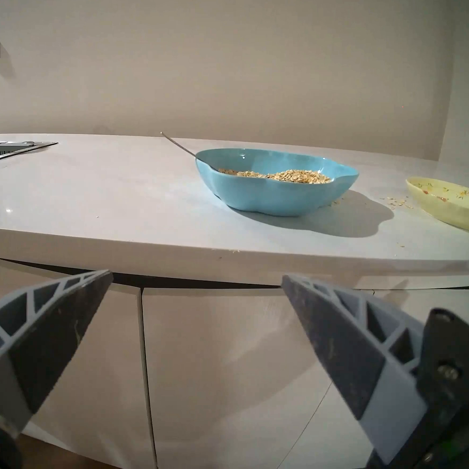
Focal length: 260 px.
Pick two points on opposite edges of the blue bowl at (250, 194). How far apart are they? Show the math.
Real size ≈ 18.2 cm
Opposite edges: (199, 173), (344, 192)
Size in the image = √((344 − 199)² + (192 − 173)²) = 146 px
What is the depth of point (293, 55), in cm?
104.5
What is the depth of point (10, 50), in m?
1.047
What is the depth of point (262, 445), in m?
0.383
